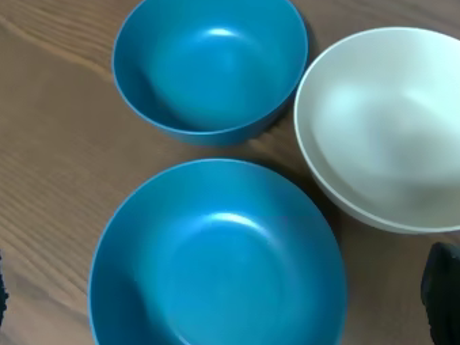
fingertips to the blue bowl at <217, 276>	right 0.010 m, down 0.191 m, forward 0.180 m
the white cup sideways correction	right 0.187 m
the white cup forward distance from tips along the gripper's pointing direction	0.276 m
